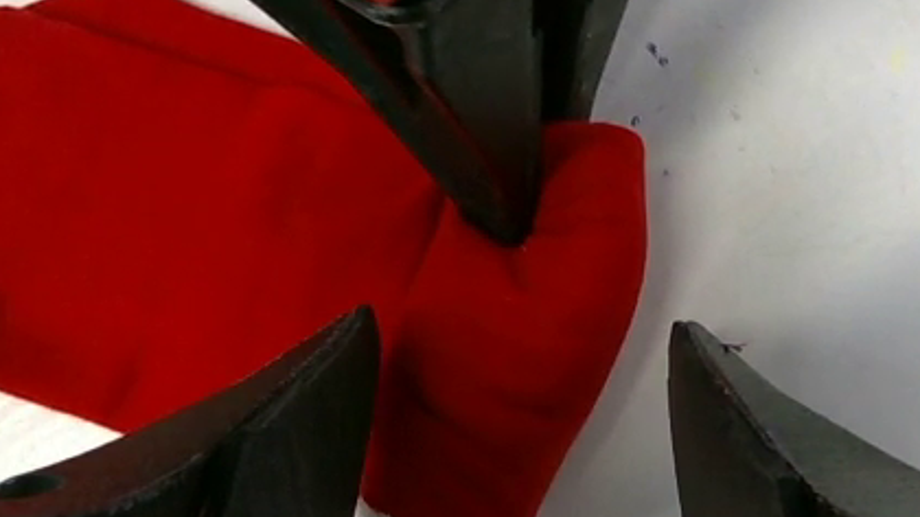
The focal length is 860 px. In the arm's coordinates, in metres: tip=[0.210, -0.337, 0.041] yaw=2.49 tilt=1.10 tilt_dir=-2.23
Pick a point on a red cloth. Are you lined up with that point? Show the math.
Red cloth: pixel (123, 191)
Spot straight below the gripper: (522, 341)
Gap right in the image ≈ -0.087 m
Gap up in the image ≈ 0.033 m
Image right, in the arm's axes = (cos(yaw), sin(yaw)) = (cos(2.49), sin(2.49)) = (-0.795, 0.606)
Image up, in the arm's axes = (-sin(yaw), cos(yaw)) = (-0.606, -0.795)
Move = gap right × image right + gap up × image up = -0.087 × (-0.795, 0.606) + 0.033 × (-0.606, -0.795) = (0.049, -0.079) m
New position = tip + move = (0.210, -0.337) + (0.049, -0.079) = (0.259, -0.416) m
Length of the move = √(0.049² + (-0.079)²) = 0.093 m
Lined up (within 0.02 m)? 0.093 ≥ 0.02, so no
